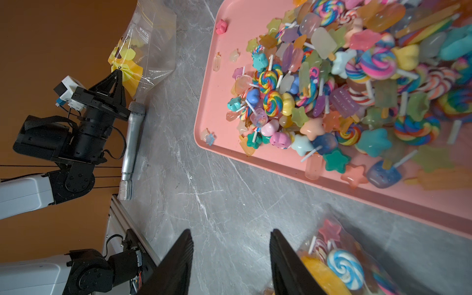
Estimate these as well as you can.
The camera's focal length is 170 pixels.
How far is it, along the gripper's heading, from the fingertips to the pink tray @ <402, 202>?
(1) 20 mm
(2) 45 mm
2
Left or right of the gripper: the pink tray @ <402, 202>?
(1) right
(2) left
1
